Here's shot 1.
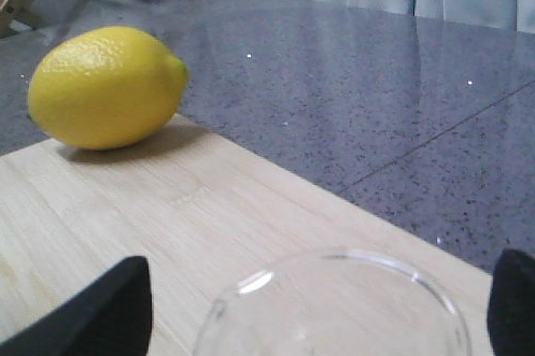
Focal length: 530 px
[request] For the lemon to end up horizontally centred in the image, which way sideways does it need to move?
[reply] Right
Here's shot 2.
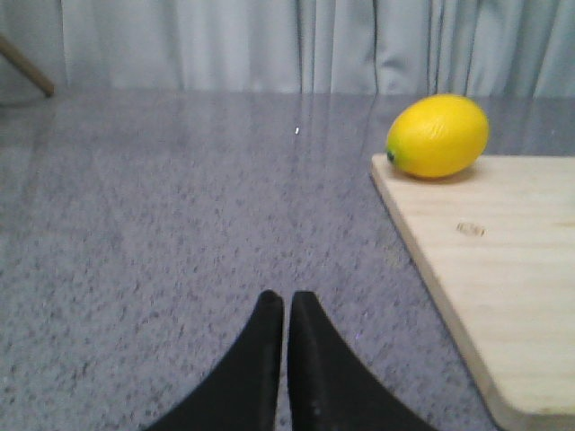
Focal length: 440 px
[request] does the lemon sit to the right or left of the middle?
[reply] Right
